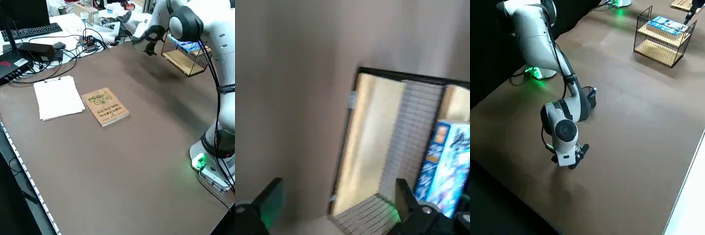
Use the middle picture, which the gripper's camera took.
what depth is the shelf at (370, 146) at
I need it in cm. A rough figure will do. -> 41 cm
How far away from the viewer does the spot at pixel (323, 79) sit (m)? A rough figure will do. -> 0.29 m
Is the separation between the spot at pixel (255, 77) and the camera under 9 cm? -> no
